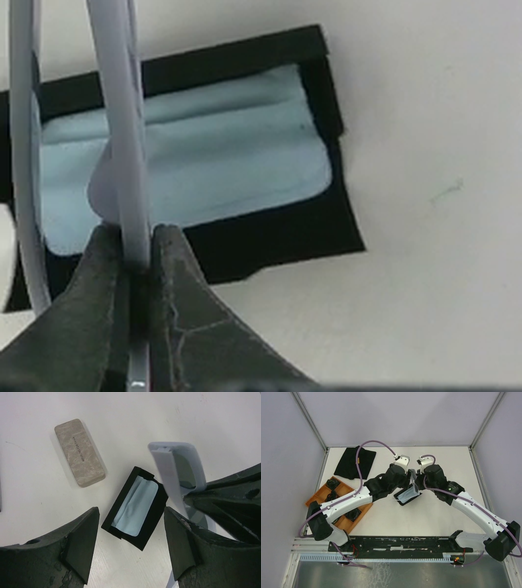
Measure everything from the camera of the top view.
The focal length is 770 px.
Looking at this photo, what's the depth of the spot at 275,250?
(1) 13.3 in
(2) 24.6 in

(1) 13.3 in

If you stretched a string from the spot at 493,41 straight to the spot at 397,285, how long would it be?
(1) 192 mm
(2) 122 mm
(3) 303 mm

(2) 122 mm

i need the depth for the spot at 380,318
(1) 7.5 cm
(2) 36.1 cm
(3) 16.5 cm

(2) 36.1 cm

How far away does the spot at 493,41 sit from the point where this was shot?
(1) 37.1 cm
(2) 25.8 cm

(1) 37.1 cm

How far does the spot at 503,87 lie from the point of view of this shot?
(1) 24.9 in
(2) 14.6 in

(2) 14.6 in

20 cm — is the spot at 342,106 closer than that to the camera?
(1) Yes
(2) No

(2) No

